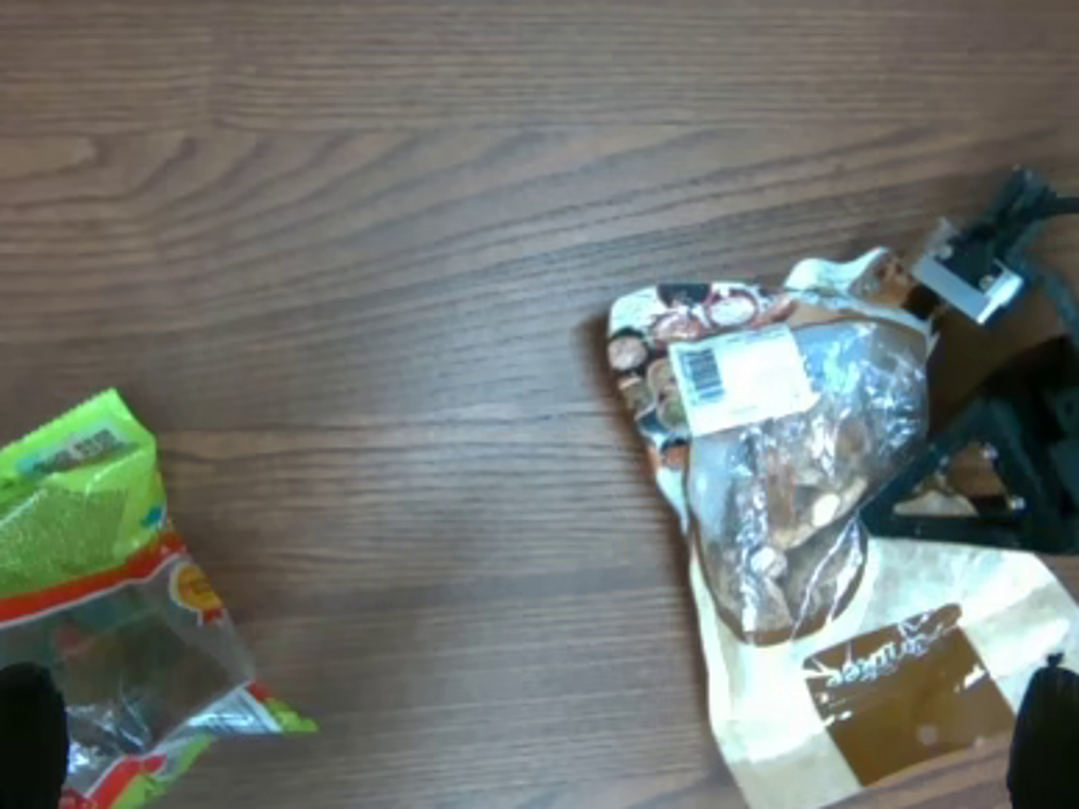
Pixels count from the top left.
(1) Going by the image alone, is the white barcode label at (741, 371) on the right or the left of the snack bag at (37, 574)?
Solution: Right
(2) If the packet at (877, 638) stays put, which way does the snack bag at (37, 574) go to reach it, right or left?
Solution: Right
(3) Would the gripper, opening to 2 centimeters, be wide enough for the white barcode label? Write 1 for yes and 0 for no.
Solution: 0
